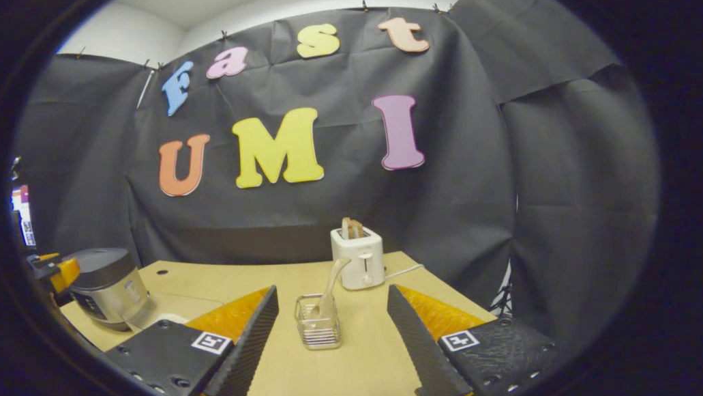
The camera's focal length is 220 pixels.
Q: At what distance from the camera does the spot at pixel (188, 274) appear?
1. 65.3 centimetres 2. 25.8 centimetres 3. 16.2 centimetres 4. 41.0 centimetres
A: 1.
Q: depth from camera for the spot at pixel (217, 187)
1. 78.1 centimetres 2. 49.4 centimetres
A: 1.
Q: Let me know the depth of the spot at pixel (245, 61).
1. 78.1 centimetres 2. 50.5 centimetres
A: 1.
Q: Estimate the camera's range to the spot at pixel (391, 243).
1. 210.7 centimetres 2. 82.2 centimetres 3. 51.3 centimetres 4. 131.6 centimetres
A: 2.
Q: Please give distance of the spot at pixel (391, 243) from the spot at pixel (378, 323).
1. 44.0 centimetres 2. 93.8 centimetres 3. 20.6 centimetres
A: 1.
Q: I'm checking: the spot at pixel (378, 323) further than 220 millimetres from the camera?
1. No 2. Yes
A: 2.
